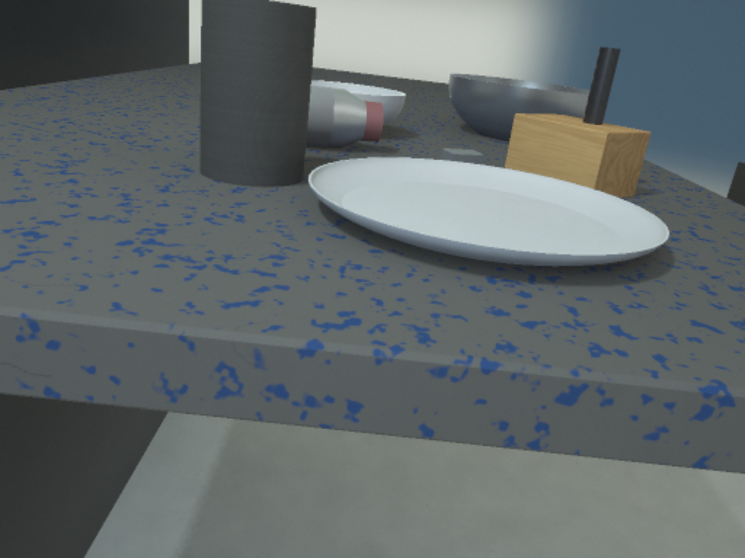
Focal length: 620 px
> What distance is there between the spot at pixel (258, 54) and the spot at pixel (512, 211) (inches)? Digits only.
6
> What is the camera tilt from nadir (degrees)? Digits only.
69
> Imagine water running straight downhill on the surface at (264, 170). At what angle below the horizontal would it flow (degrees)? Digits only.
89
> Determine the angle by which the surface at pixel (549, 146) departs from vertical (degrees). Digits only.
0
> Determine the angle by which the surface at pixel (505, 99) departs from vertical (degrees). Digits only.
10
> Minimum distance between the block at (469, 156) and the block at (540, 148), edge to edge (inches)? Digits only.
1
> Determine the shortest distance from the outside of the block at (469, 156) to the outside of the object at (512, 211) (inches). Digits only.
2
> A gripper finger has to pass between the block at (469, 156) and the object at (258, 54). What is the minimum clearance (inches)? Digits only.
5
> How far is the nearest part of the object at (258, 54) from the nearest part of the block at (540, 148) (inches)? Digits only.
6
